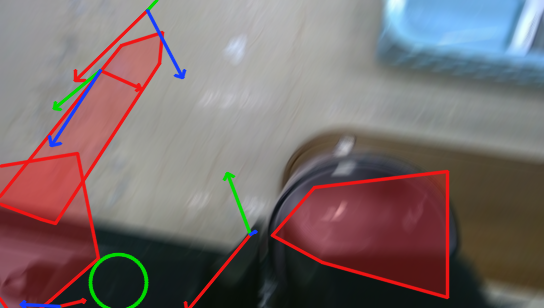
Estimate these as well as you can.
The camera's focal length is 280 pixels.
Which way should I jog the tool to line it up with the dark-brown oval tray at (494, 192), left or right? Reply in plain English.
Measured against the claw, the dark-brown oval tray at (494, 192) lies right.

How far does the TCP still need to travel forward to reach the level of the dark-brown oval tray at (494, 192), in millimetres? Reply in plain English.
Along the gripper's pointing direction, the dark-brown oval tray at (494, 192) lies ahead of the fingertips by 48 mm.

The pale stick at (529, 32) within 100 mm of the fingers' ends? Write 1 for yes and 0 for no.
0

